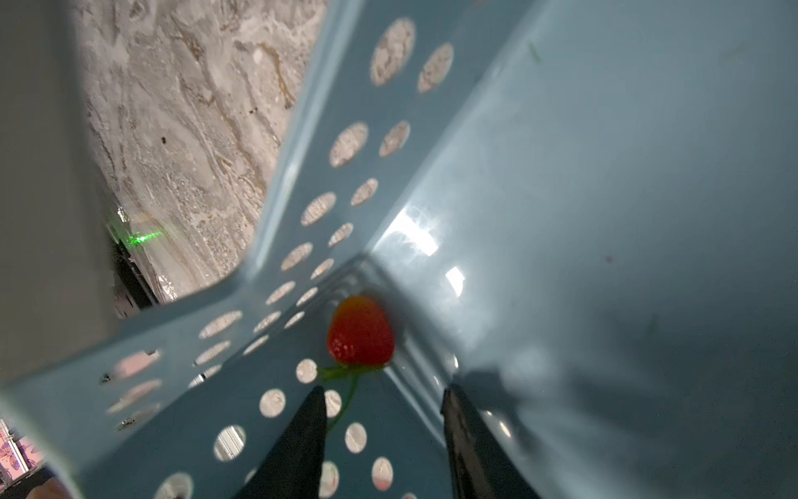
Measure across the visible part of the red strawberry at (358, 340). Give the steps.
Physical size ≈ 3.3 cm
Edge pixels: (330, 379), (383, 307)
Size in the image = sqrt((383 - 330)^2 + (379 - 307)^2) = 89 px
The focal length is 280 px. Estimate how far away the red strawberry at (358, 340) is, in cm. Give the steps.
Distance from the camera = focal length * physical size / size in the image = 280 * 3.3 / 89 = 10.4 cm
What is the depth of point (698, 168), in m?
0.053
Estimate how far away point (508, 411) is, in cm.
9.2
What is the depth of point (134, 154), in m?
0.190
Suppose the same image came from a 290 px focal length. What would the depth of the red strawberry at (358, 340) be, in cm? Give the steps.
Distance from the camera = focal length * physical size / size in the image = 290 * 3.3 / 89 = 10.8 cm
